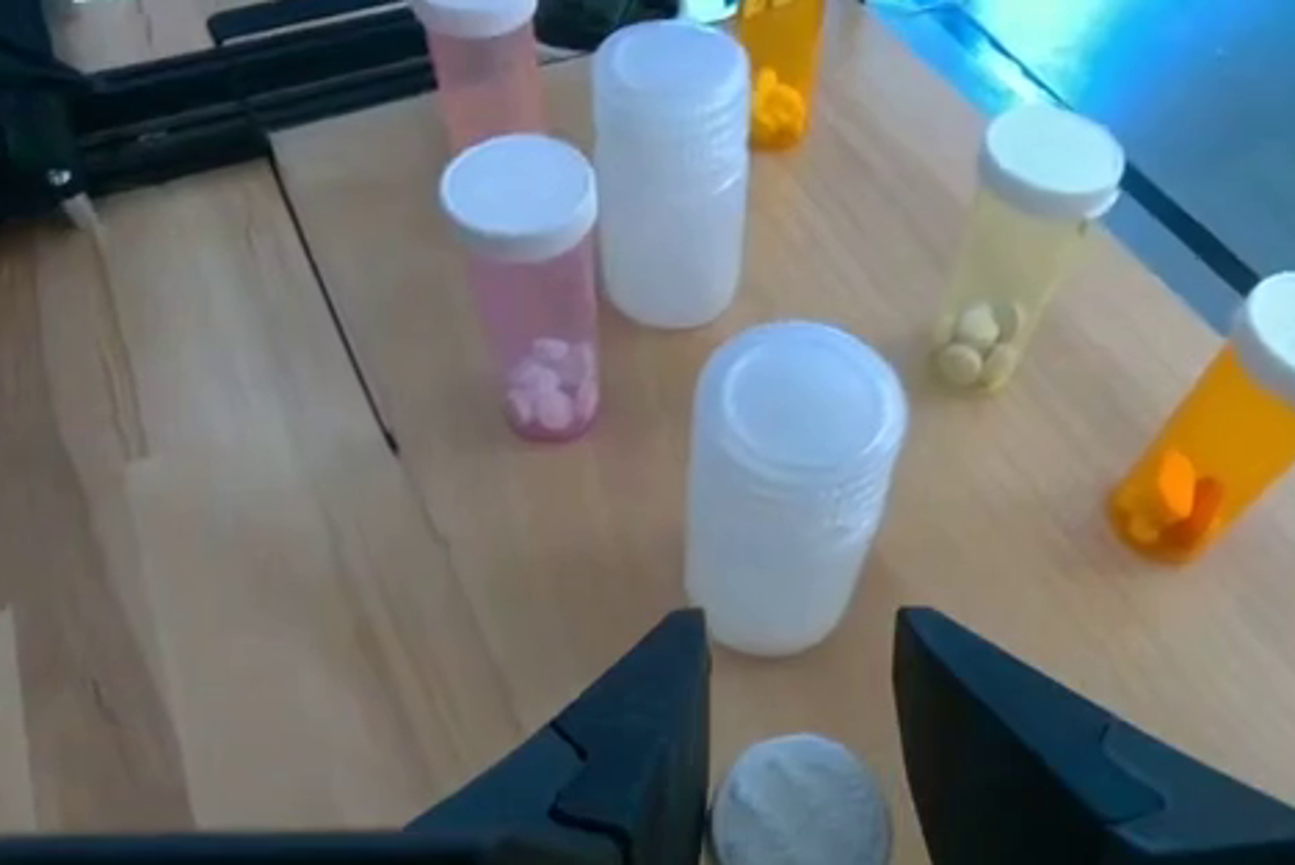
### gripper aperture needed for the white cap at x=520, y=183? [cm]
2.6 centimetres

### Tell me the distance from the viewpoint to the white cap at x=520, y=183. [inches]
6.0 inches

